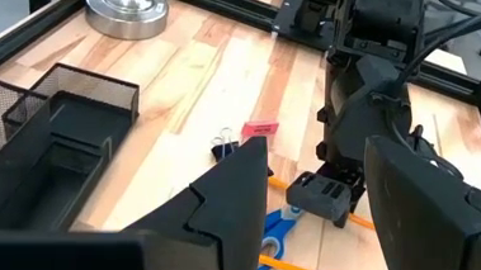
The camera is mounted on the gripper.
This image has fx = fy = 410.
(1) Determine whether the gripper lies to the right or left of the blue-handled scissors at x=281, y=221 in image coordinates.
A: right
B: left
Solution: A
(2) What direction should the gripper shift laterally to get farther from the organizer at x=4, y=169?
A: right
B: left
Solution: A
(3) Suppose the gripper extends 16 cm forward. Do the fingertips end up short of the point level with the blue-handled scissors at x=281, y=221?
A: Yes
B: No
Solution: A
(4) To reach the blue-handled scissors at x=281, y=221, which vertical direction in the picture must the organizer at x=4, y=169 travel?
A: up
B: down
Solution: B
